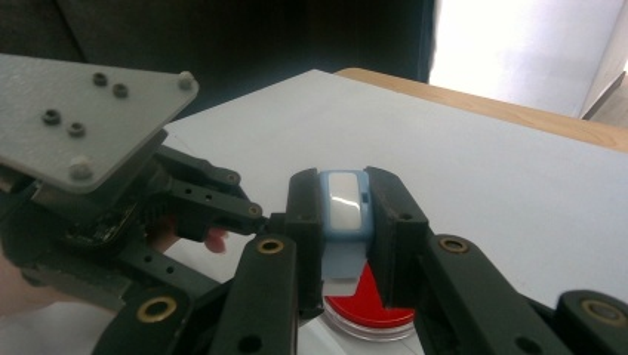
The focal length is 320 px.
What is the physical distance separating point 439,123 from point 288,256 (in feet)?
1.22

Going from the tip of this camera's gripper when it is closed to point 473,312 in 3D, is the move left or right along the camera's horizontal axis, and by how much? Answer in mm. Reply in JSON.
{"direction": "right", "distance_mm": 17}

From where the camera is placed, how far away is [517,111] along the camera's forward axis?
0.44 metres

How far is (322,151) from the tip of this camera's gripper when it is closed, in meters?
0.26

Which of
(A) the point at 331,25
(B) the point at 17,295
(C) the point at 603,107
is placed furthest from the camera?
(C) the point at 603,107

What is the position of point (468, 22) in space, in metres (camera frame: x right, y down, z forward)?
(0.663, -0.658, 1.364)

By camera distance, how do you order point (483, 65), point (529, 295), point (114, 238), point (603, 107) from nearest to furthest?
point (114, 238)
point (529, 295)
point (483, 65)
point (603, 107)

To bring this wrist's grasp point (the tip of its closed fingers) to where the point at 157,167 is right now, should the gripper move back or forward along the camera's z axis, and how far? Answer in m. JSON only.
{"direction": "forward", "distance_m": 0.037}

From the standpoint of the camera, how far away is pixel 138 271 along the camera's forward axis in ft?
0.42

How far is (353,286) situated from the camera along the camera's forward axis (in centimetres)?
10.6

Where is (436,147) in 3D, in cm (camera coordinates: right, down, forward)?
(13.4, -3.3, 35.2)

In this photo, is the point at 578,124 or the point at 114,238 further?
the point at 578,124

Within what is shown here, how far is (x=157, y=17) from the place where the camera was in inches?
37.10

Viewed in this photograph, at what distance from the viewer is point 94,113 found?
99mm

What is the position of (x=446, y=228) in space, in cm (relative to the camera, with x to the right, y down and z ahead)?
(10.6, 4.1, 25.6)

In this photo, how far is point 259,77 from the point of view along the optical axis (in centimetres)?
116.8

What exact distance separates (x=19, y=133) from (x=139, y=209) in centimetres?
5.9

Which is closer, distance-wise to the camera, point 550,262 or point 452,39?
point 550,262

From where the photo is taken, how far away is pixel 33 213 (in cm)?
11.5

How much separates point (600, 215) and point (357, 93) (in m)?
0.33

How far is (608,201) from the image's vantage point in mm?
258

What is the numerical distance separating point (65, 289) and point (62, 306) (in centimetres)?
15.3

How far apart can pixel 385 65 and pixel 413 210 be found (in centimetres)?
136.0

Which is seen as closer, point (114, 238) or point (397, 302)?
point (397, 302)

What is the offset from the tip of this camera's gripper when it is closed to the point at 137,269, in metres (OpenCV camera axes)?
(-0.079, 0.031, 0.016)

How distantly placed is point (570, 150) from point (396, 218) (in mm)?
345

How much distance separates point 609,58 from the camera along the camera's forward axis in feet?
4.27
